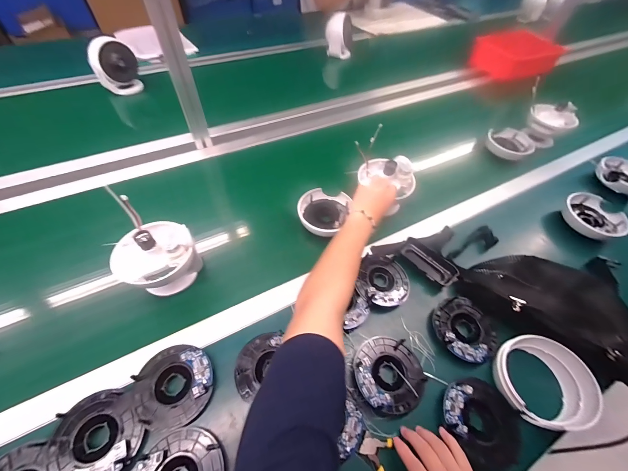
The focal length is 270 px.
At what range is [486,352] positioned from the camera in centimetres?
41.6

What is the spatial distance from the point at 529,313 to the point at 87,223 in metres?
2.065

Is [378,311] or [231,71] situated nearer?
[378,311]

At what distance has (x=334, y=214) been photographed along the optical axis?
0.570 m

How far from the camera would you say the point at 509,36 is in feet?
3.425

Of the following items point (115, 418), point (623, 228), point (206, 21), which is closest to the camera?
point (115, 418)

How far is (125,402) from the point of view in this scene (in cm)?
35.9

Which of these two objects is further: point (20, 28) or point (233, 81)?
point (20, 28)

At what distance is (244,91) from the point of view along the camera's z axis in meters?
1.063

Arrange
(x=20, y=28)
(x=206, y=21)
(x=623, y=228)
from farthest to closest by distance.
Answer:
(x=206, y=21) → (x=20, y=28) → (x=623, y=228)

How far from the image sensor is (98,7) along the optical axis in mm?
1614

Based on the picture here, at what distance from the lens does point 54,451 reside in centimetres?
32.4

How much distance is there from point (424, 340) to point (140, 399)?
42.6 cm

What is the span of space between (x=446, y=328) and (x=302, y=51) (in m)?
1.094

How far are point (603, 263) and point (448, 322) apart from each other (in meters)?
0.353

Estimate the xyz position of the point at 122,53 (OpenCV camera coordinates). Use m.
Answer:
(-0.550, -0.525, 0.776)

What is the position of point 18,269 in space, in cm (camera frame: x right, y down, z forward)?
(-148.7, 17.0, 135.3)

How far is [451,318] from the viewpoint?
45.5cm

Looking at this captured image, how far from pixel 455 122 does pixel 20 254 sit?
2387 mm

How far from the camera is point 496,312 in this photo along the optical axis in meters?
0.456

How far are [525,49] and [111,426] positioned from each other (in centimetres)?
159.8

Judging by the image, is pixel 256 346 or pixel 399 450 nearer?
pixel 399 450

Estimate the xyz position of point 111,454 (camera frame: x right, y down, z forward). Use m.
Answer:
(-0.243, 0.262, 0.323)
